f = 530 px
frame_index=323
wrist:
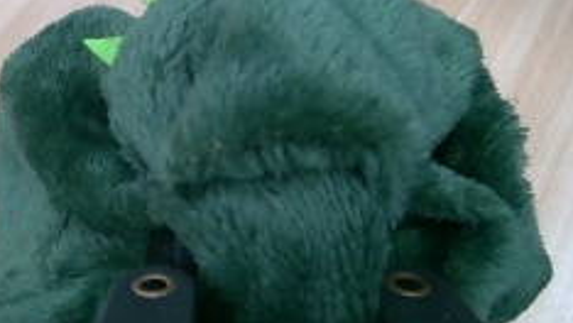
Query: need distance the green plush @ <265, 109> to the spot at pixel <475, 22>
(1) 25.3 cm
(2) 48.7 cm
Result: 1
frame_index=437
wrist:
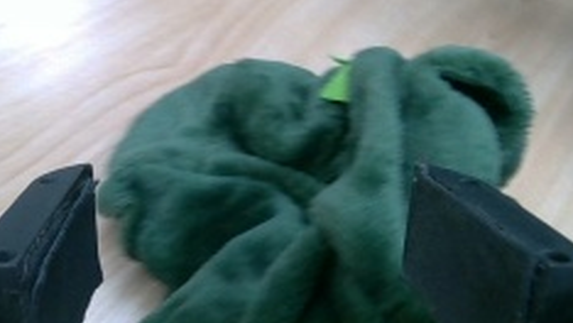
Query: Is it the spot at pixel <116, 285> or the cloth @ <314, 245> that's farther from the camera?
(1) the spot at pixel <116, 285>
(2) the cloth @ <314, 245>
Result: 1
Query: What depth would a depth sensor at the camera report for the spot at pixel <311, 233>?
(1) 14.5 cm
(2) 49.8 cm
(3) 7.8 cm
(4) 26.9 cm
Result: 1
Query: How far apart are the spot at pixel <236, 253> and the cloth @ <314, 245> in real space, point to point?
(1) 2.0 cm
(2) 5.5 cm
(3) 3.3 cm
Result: 3
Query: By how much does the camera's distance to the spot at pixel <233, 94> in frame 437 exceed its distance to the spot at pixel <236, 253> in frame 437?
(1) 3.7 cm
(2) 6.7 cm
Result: 1
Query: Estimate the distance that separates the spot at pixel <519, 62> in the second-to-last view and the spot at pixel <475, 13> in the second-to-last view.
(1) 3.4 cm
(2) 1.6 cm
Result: 1
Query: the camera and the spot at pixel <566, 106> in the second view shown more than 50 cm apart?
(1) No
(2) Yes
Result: 1
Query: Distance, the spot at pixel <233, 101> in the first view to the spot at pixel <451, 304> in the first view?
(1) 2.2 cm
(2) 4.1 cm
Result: 2
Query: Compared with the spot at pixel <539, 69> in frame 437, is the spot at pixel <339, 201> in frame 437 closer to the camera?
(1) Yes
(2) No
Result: 1
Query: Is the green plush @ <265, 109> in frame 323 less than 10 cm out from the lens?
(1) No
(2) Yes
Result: 2
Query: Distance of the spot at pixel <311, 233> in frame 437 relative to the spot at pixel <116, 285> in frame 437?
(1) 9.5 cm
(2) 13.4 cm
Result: 1
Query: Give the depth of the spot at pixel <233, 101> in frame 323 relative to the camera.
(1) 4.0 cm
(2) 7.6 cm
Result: 2
